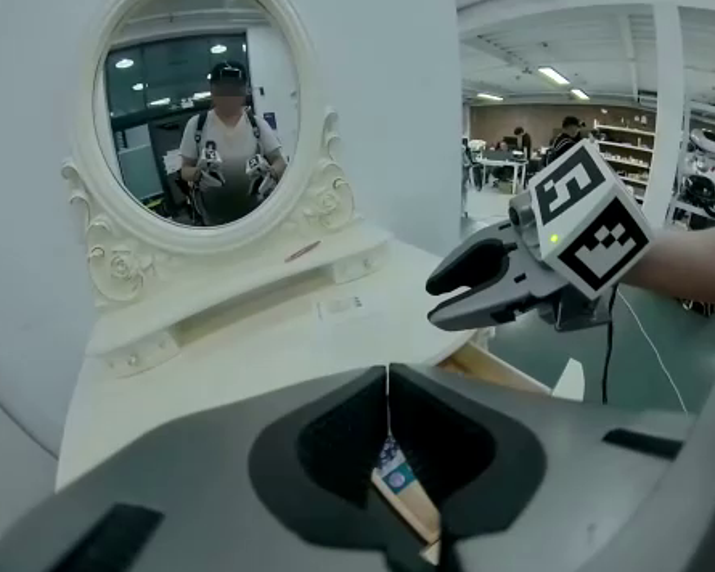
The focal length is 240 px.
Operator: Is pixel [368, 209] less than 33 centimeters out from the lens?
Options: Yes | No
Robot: No
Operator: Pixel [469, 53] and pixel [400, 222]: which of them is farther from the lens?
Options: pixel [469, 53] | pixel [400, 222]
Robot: pixel [469, 53]
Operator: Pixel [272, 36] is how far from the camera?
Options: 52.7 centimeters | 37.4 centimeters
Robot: 37.4 centimeters
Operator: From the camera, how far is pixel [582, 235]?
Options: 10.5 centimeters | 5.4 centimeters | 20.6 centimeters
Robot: 10.5 centimeters
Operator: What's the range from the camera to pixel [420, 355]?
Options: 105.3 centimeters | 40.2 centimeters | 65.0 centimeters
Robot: 40.2 centimeters
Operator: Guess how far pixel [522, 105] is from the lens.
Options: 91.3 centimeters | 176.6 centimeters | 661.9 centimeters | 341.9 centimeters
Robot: 341.9 centimeters
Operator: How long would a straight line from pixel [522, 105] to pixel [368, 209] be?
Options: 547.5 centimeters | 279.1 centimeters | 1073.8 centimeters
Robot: 547.5 centimeters
